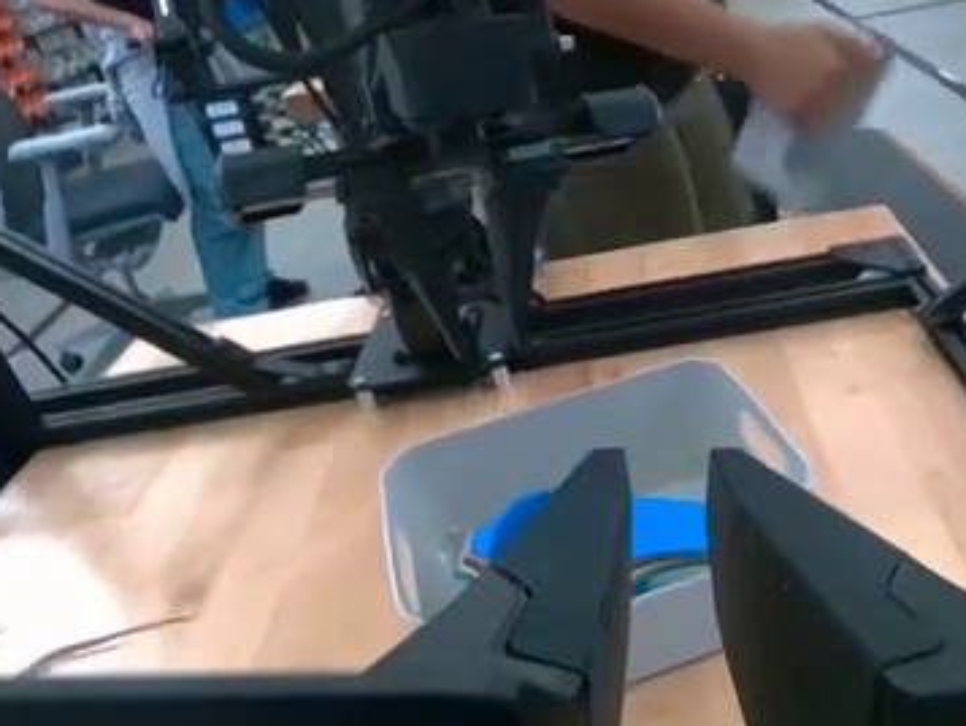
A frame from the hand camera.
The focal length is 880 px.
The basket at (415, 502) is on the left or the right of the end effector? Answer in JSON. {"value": "left"}
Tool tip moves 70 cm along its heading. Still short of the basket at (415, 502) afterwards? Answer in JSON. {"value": false}
